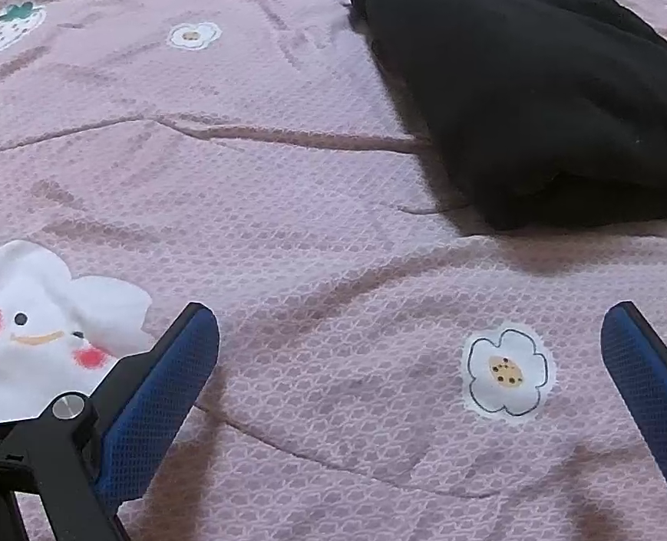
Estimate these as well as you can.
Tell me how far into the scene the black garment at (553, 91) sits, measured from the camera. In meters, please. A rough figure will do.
0.16 m.
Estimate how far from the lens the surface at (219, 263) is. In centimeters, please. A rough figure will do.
Depth: 16 cm.
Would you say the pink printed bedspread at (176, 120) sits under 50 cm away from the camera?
yes
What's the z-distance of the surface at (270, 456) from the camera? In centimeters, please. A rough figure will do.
Close to 12 cm.
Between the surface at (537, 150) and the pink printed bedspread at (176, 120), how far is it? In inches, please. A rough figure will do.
Best guess: 6 in.
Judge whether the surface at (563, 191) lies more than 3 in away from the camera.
yes
